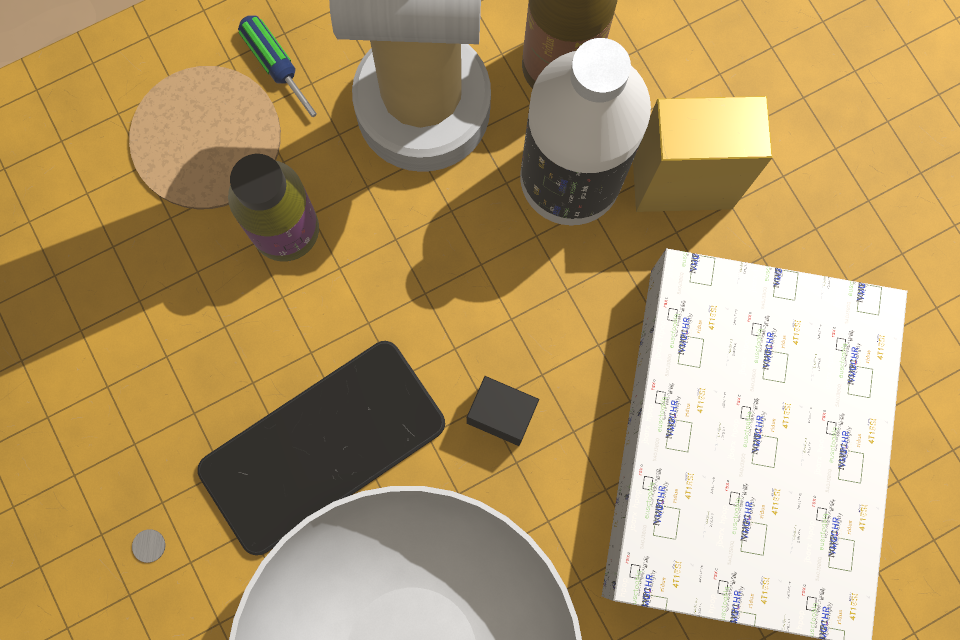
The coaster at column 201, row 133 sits 73 cm from the camera.
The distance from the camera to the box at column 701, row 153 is 63 cm.
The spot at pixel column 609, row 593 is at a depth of 64 cm.
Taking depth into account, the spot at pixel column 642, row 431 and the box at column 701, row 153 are 16 cm apart.
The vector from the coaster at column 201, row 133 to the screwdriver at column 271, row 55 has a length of 7 cm.
